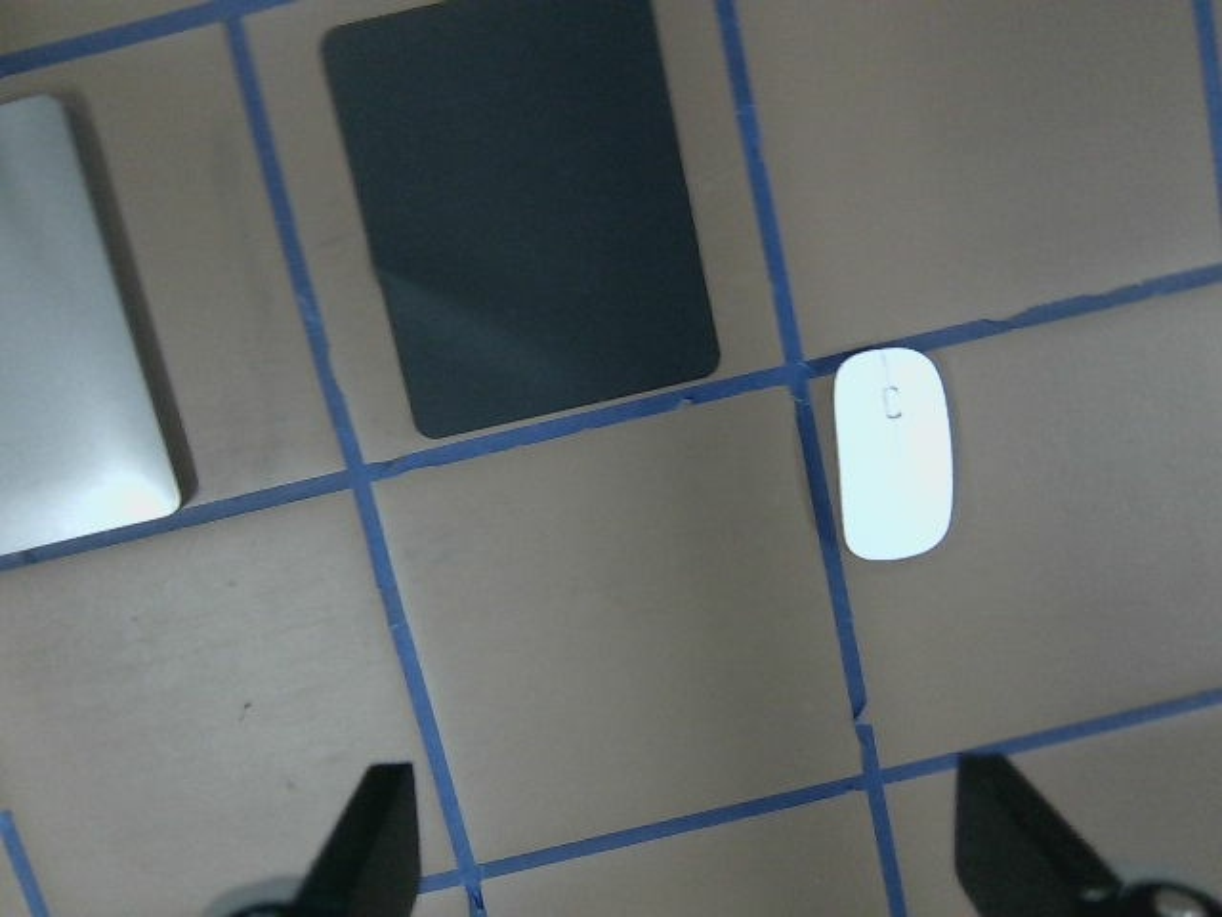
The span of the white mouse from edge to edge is 6 cm.
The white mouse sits 46 cm from the camera.
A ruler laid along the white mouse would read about 11 cm.
